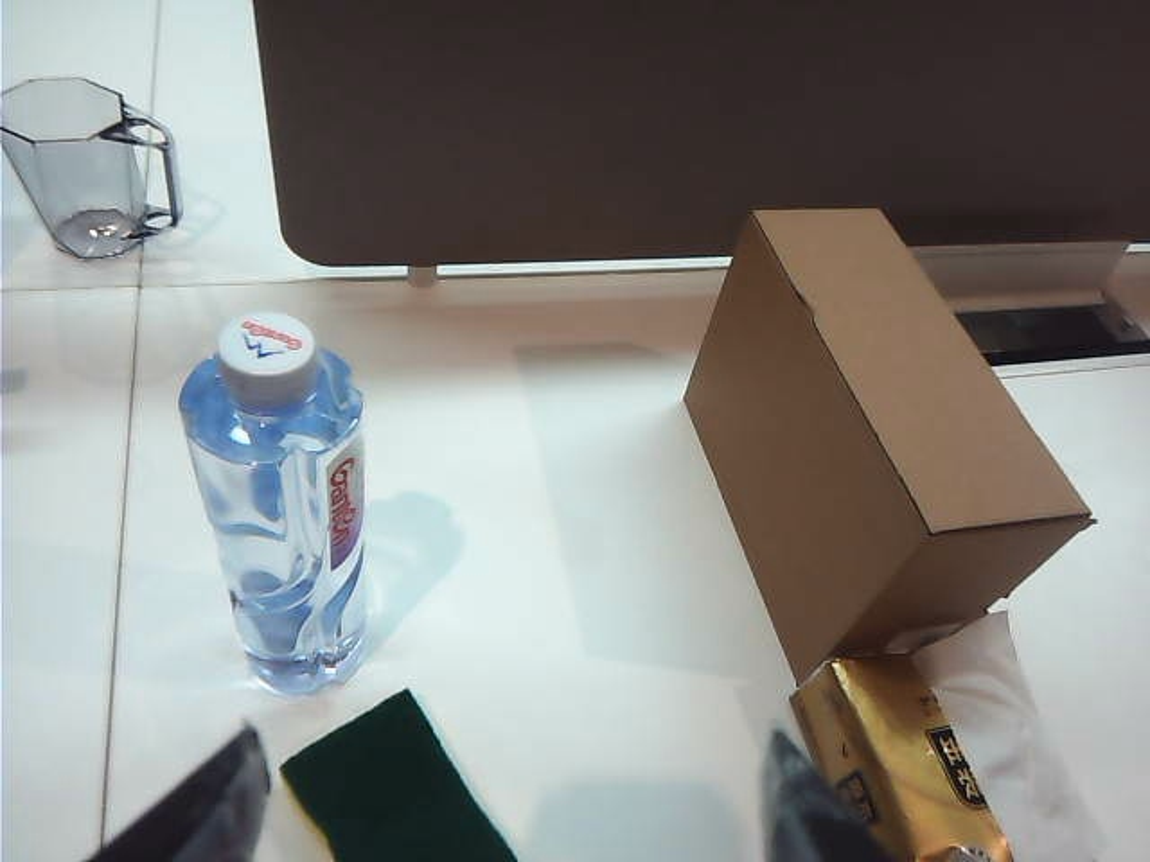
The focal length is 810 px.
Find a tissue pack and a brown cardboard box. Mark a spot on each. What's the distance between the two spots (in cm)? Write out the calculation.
Tissue pack: at (875, 728), depth: about 42.1 cm
Brown cardboard box: at (895, 494), depth: about 38.0 cm
Offset across the image: about 12.3 cm
Depth offset = 42.1 - 38.0 = 4.1 cm
Straight-line distance = sqrt(offset across the image^2 + depth offset^2) = sqrt(12.3^2 + 4.1^2) = 13.0 cm
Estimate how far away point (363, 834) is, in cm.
37.3
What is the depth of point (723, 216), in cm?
67.8
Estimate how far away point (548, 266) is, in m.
0.704
